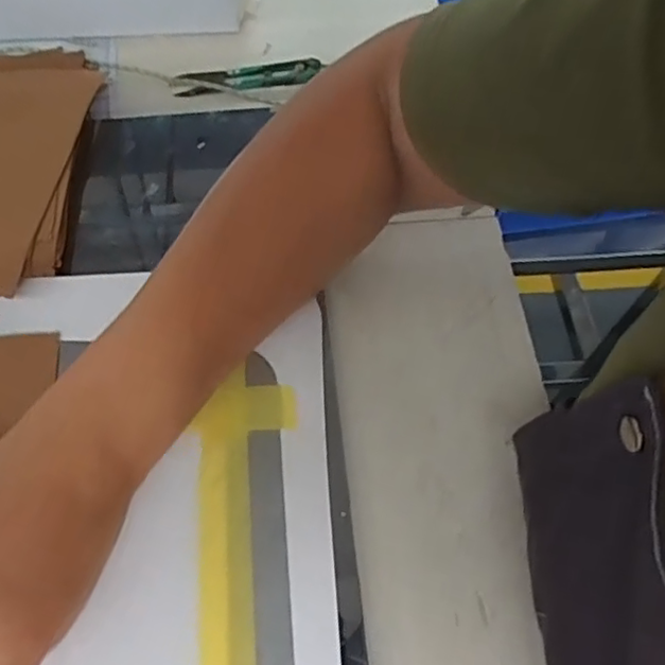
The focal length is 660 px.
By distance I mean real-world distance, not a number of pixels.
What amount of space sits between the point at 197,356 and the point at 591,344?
93.1 cm

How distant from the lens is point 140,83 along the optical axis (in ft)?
1.552

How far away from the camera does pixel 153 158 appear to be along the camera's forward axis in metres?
0.434

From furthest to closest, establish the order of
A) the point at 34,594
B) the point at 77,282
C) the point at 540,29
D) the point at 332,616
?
the point at 77,282
the point at 332,616
the point at 540,29
the point at 34,594

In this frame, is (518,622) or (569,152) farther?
(518,622)

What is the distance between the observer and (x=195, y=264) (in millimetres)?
293

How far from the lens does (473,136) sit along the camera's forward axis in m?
0.281

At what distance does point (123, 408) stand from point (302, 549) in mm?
107

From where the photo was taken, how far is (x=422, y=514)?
0.334 meters

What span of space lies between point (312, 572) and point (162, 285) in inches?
5.77

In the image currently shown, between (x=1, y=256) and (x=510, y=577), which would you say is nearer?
(x=510, y=577)

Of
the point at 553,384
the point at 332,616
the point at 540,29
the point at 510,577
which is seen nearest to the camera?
the point at 540,29

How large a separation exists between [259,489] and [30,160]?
26.8 centimetres

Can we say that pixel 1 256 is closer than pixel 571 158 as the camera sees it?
No

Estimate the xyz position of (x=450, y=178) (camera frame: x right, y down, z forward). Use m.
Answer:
(0.051, -0.068, 0.302)

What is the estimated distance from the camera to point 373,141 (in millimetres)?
311

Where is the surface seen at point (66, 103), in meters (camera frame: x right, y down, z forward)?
(-0.183, -0.157, 0.439)

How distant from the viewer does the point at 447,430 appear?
35.4 centimetres

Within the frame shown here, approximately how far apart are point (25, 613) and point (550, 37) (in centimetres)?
27.6

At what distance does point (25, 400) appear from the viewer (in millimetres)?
337

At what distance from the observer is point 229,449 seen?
32.6 cm

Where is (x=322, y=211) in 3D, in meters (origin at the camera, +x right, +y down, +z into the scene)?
(-0.005, -0.057, 0.316)

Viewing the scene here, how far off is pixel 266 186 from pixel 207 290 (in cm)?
5.5
